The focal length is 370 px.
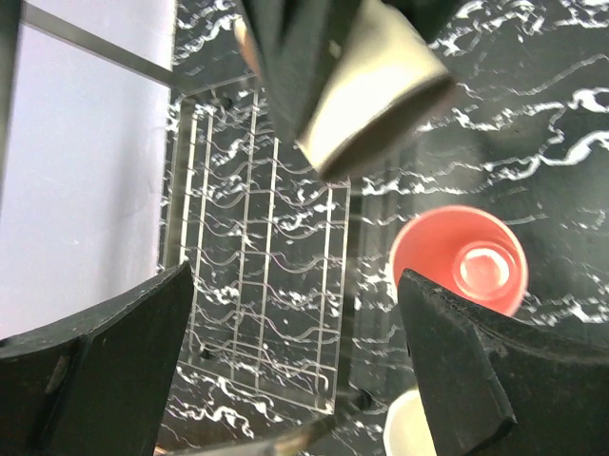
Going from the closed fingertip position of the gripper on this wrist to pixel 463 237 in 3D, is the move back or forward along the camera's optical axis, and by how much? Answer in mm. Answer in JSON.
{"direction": "forward", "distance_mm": 156}

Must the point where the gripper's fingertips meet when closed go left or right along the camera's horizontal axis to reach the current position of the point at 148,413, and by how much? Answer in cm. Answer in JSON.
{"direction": "left", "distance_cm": 4.2}

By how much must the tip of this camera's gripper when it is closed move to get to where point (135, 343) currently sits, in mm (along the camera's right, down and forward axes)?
(-42, 12, -50)

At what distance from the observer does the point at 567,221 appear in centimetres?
31.8

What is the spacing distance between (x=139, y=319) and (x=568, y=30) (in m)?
0.419

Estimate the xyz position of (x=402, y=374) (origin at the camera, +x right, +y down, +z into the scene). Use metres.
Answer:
(0.109, 0.151, 0.388)

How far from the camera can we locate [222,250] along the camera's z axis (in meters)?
0.560

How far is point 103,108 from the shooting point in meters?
0.608

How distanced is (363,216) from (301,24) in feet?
1.010

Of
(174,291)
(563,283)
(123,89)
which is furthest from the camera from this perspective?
(123,89)

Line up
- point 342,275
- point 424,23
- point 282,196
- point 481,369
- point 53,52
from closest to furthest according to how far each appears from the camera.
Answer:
point 481,369, point 424,23, point 342,275, point 282,196, point 53,52

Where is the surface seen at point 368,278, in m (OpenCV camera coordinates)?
(0.080, 0.054, 0.420)

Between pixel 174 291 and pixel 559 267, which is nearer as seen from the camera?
pixel 174 291

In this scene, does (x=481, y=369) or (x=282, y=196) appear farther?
(x=282, y=196)

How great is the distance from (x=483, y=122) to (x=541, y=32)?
9.1cm

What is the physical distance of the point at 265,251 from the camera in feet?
1.674

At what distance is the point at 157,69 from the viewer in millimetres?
532

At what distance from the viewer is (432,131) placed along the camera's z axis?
0.393 m

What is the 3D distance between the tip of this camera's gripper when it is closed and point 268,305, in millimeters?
361

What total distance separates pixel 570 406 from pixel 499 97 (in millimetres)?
375

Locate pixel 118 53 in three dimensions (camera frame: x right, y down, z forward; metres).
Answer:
(-0.218, -0.216, 0.450)

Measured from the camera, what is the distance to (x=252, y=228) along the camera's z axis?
52.9cm

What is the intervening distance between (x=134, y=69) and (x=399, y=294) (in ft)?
1.592

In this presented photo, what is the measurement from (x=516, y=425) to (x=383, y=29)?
0.134 m

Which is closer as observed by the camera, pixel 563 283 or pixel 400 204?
pixel 563 283

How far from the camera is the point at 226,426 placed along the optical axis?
523mm

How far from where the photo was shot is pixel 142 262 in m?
0.650
